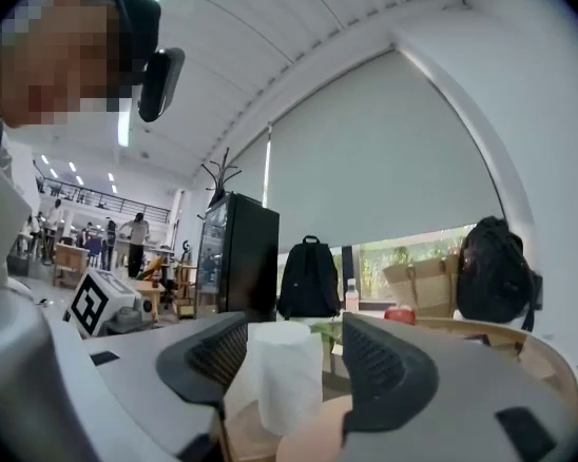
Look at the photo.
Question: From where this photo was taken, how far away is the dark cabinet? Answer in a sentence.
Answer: It's 88.8 cm away.

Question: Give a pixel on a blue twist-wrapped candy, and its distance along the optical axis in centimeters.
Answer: I'd need a view that shows the blue twist-wrapped candy, and this one doesn't.

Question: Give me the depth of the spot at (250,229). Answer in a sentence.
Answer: Its depth is about 94.7 cm.

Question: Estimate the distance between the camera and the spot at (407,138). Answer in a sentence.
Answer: It's about 80.7 cm away.

